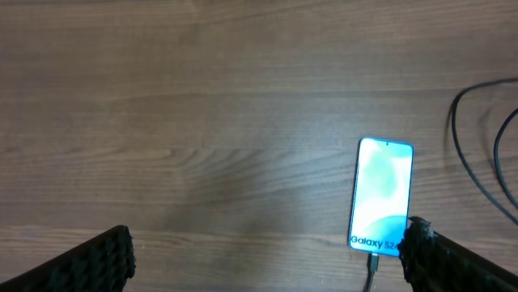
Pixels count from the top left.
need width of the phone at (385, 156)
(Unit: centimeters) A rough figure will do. Around 7 cm across.
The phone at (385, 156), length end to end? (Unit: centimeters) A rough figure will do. around 16 cm
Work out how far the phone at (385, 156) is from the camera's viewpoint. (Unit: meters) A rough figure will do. Roughly 0.37 m from the viewpoint.
